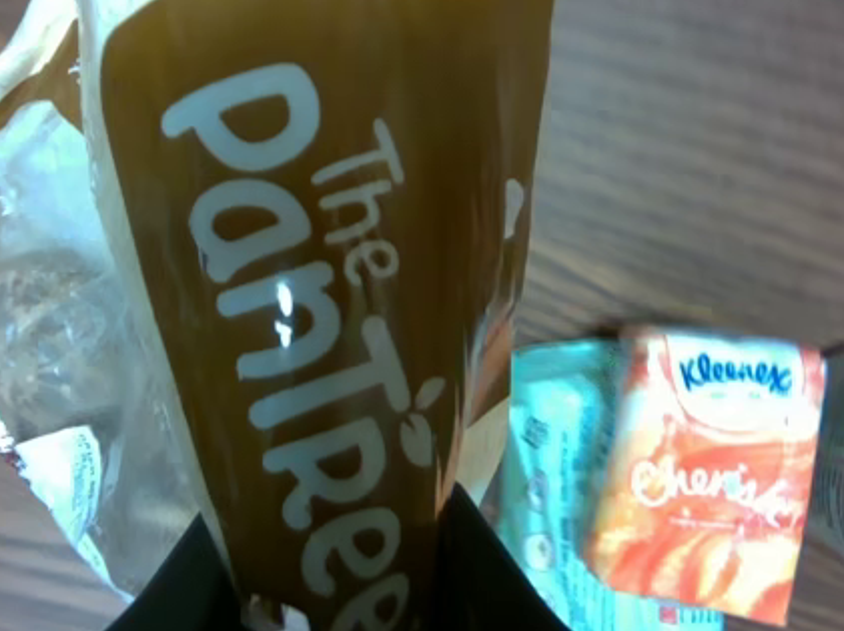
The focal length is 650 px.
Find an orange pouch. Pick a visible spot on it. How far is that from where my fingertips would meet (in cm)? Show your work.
Where the fingertips would meet: pixel (351, 514), depth ≈ 9.5 cm
Orange pouch: pixel (694, 537), depth ≈ 17.8 cm
Forward = object depth − fingertip depth = 17.8 − 9.5 = 8.3 cm
Right of the fingertips ≈ 9.4 cm
Down from the fingertips ≈ 3.7 cm
Straight-line distance = √(forward² + right² + down²) = √(8.3² + 9.4² + 3.7²) = 13.1 cm
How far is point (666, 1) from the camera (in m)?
0.205
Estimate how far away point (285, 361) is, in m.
0.063
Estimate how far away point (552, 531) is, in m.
0.202
